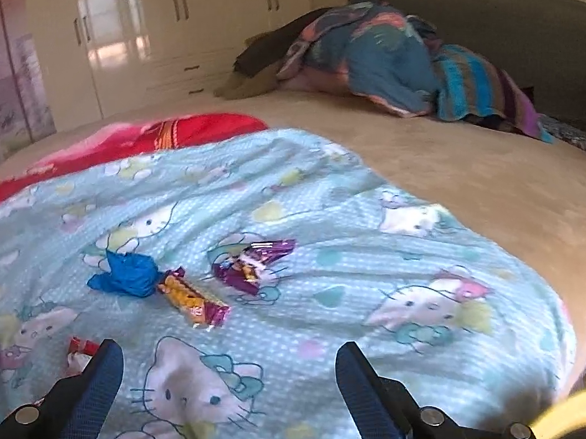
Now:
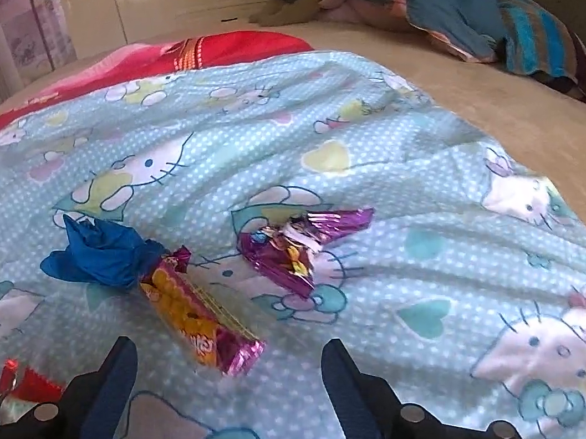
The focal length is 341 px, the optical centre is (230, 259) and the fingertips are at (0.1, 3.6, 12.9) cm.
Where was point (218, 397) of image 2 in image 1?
[206, 340]
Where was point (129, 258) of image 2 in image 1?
[148, 274]
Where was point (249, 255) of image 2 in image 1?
[219, 276]
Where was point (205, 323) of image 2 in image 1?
[197, 299]
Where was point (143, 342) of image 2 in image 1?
[162, 317]
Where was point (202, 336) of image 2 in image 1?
[196, 306]
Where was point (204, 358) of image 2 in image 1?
[198, 319]
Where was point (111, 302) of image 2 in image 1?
[136, 304]
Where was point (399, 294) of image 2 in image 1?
[312, 286]
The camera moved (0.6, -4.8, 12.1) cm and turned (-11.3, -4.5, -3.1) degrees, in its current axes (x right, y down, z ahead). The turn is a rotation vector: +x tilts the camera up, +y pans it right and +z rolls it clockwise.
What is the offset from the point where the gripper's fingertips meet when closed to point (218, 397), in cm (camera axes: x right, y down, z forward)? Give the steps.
In image 1: (206, 340)
Lens distortion: small
Without the rotation = (206, 340) rotated by (11.3, 4.5, 3.1) degrees = (231, 271)
Parallax in y = 271 - 397 = -126 px
Pixels from centre = 271 - 259 = 12 px
Depth = (focal length · move down - pixels from centre · move ahead) / parallax = (341 · (-4.8) - 12 · 12.1) / (-126) = (-1636.8 - 145.2) / (-126) = -1782 / (-126) = 14.1 cm
Right of the camera ≈ -0.5 cm
Down from the camera ≈ 6.1 cm
From the fingertips = (right, down, depth) - fingertips = (-0.5, 6.1, 14.1) - (0.1, 3.6, 12.9) = (-0.6, 2.5, 1.2) cm
Between the fingers? no
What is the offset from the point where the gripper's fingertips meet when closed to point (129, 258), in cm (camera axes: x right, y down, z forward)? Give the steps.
In image 1: (148, 274)
Lens distortion: small
Without the rotation = (148, 274) rotated by (11.3, 4.5, 3.1) degrees = (176, 203)
Parallax in y = 203 - 258 = -55 px
Pixels from centre = 203 - 259 = -56 px
Depth = (focal length · move down - pixels from centre · move ahead) / parallax = (341 · (-4.8) - (-56) · 12.1) / (-55) = (-1636.8 - (-677.6)) / (-55) = -959.2 / (-55) = 17.4 cm
Right of the camera = (x - centre x) · depth / focal length = (129 - 230) · 17.4 / 341 = -5.2 cm
Down from the camera = (y - centre y) · depth / focal length = (258 - 259) · 17.4 / 341 = -0.1 cm
From the fingertips = (right, down, depth) - fingertips = (-5.2, -0.1, 17.4) - (0.1, 3.6, 12.9) = (-5.3, -3.7, 4.5) cm
Between the fingers? no
